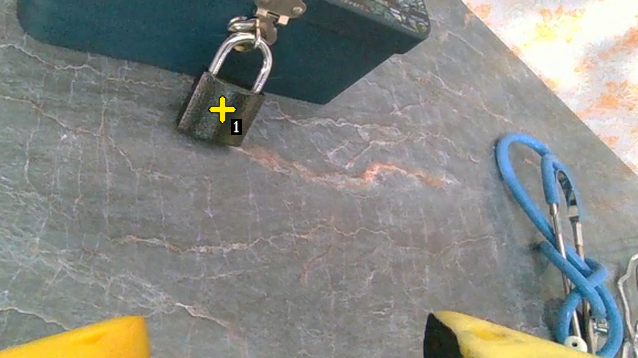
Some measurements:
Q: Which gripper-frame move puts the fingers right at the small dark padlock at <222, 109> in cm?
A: left by 2.7 centimetres; up by 1.5 centimetres; forward by 11.4 centimetres
